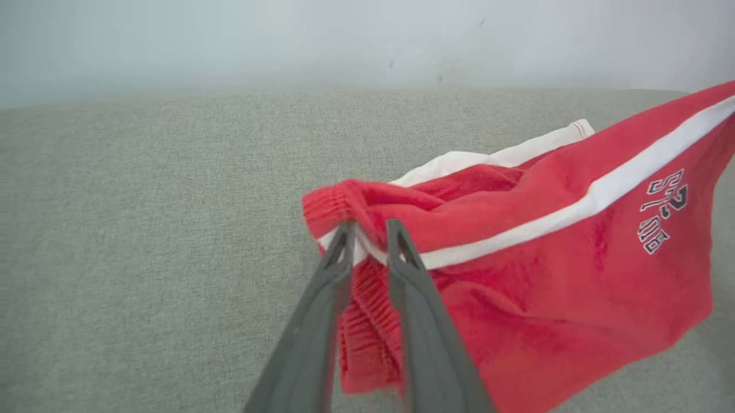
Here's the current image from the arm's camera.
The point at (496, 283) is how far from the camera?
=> 15.5 centimetres.
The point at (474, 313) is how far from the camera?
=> 14.8 centimetres.
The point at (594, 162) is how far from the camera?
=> 14.9 centimetres.
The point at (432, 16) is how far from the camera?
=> 35.7 centimetres.
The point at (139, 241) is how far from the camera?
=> 16.2 centimetres.
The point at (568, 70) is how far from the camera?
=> 48.2 centimetres.
